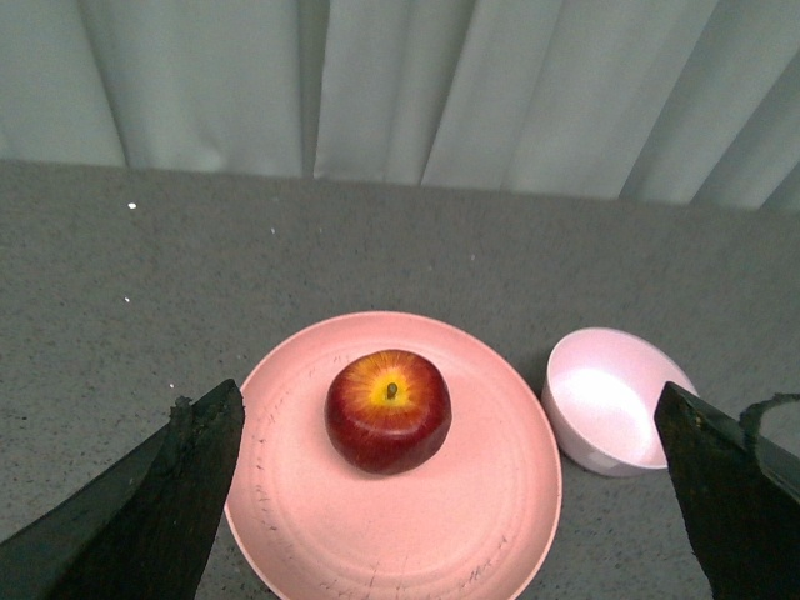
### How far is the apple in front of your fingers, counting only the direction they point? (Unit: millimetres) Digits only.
148

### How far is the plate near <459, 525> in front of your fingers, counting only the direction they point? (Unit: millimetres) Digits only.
129

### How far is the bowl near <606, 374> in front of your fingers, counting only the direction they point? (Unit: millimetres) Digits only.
258

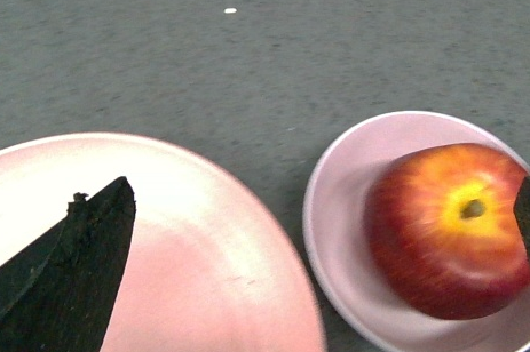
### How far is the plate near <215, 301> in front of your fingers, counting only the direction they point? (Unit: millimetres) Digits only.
64

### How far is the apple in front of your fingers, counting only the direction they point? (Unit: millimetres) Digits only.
49

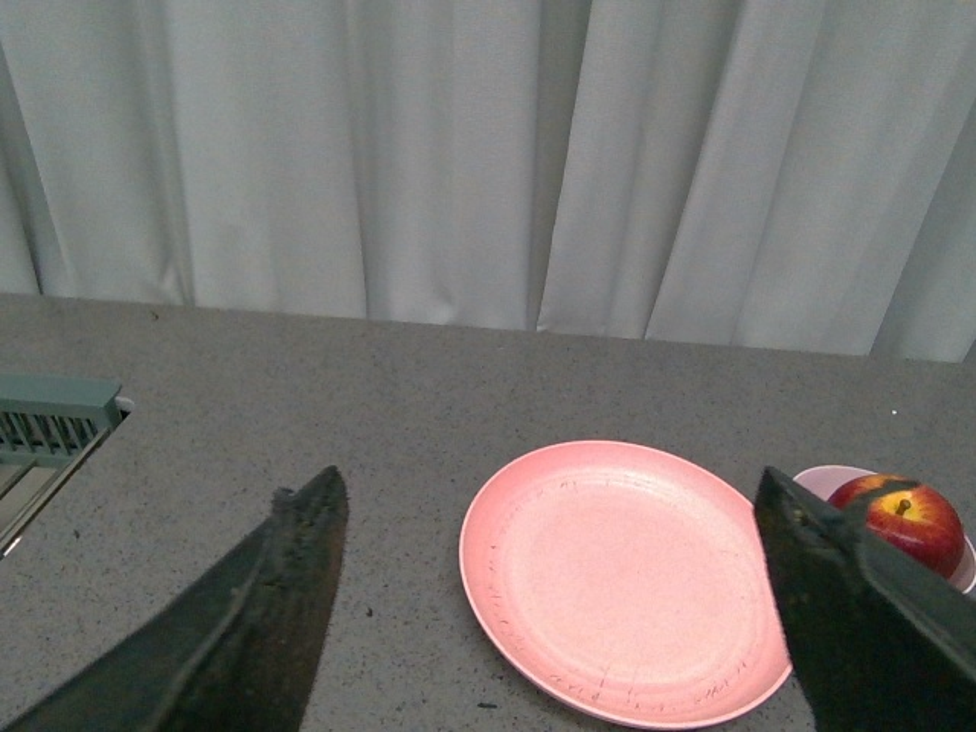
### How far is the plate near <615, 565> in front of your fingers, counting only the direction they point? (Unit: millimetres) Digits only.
223

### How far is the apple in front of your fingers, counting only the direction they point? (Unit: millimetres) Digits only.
215

